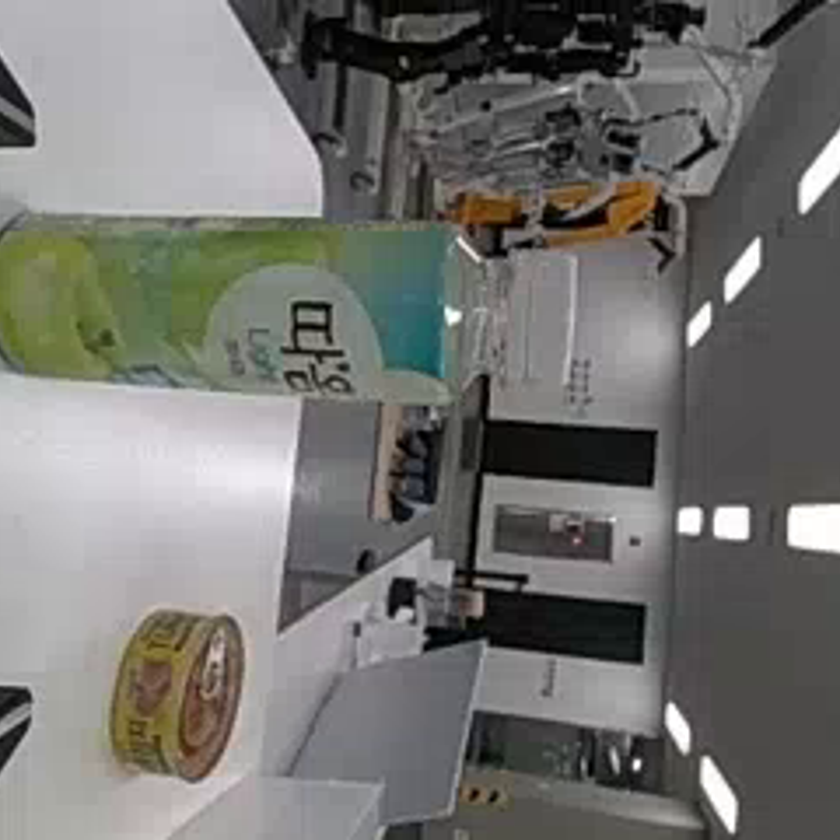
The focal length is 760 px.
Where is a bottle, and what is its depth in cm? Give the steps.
Pixel: (211, 306)
Edges: (229, 391), (238, 220)
Size in pixels = sqrt((238 - 229)^2 + (391 - 220)^2) = 171 px
Actual size: about 5.2 cm
Distance = focal length * actual size / size in pixels = 760 * 5.2 / 171 = 23.1 cm
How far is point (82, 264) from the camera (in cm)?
22.9
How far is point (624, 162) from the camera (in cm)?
367.2
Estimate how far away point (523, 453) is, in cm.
1062.3
